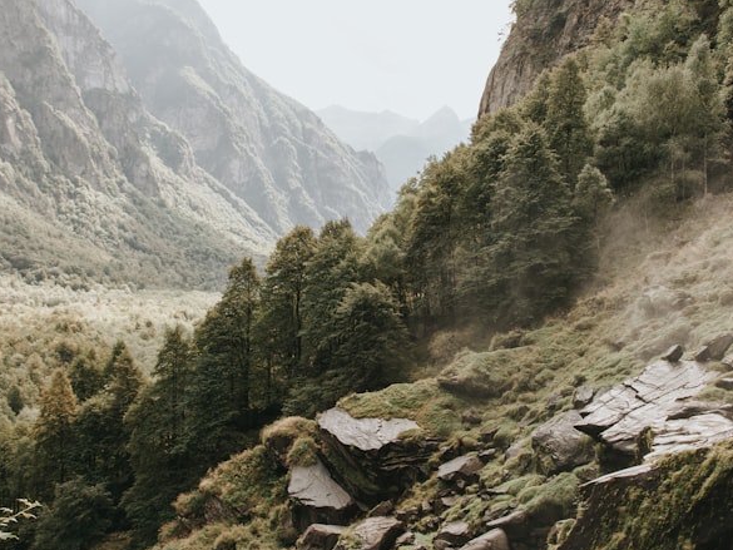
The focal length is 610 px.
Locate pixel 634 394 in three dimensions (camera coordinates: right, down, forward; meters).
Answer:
(6.47, 2.88, 14.16)

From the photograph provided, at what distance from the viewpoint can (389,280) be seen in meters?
39.1

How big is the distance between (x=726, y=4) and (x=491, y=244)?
2556 centimetres

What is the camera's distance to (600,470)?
41.5ft

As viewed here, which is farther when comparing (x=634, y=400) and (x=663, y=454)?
(x=634, y=400)

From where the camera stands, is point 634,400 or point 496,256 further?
point 496,256

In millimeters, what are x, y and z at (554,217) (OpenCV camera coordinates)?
(9370, -2829, 29799)

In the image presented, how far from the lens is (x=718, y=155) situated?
103ft

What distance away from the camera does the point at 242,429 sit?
38.8m

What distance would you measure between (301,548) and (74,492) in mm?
26180

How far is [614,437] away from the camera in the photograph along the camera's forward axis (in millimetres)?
12355

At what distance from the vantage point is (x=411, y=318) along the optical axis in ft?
126

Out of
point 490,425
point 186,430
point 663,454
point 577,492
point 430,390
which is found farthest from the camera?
point 186,430

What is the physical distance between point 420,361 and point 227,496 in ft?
37.4

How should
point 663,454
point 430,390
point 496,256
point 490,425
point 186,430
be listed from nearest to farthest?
point 663,454
point 490,425
point 430,390
point 496,256
point 186,430

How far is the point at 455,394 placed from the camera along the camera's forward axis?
2313 cm

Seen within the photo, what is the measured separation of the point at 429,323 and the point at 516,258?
28.3 feet

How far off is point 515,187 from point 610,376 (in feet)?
53.2

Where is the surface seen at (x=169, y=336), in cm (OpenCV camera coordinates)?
(-1314, 423, 4280)

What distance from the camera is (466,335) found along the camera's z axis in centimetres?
3156

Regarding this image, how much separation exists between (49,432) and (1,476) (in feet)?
25.0

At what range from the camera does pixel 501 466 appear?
16803mm

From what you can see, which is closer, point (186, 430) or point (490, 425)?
point (490, 425)
